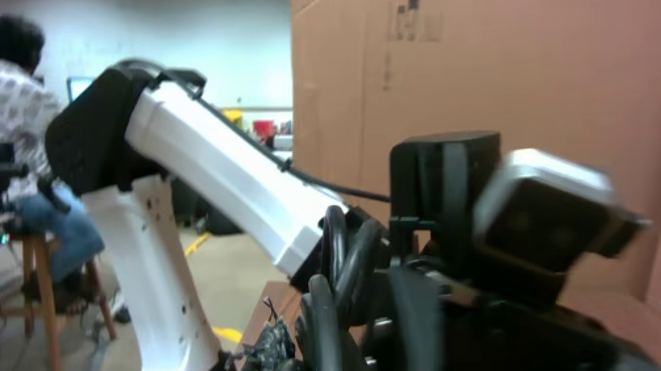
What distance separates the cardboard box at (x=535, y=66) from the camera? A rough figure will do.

~0.9 m

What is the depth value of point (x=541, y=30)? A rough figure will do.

~0.8 m

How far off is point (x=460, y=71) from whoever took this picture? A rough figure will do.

~0.9 m

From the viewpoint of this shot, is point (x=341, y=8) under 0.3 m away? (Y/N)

N

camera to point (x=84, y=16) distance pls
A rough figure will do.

~3.3 m

